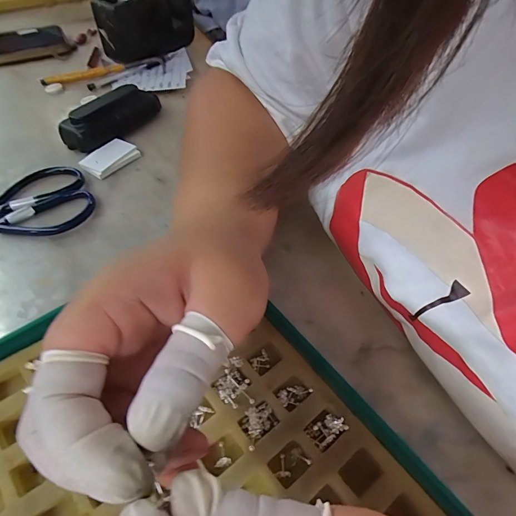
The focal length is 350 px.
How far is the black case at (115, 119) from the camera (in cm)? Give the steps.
Endpoints: (62, 142), (156, 95)
True size ~ 11.1 cm
Size in the image = sqrt((156 - 62)**2 + (142 - 95)**2) = 105 px
Distance = focal length * true size / size in the image = 350 * 11.1 / 105 = 37.0 cm
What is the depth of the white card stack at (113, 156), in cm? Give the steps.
Endpoints: (88, 172), (134, 144)
True size ~ 5.3 cm
Size in the image = sqrt((134 - 88)**2 + (172 - 144)**2) = 54 px
Distance = focal length * true size / size in the image = 350 * 5.3 / 54 = 34.4 cm
